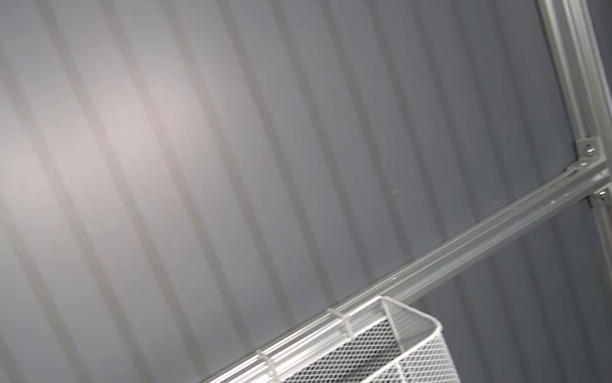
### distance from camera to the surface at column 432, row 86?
23 inches

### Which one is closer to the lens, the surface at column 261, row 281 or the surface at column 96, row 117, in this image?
The surface at column 96, row 117

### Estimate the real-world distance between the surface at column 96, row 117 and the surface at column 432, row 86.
16 inches

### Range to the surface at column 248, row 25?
19 inches

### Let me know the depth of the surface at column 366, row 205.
21 inches

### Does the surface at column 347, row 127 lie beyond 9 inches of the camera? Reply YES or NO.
YES

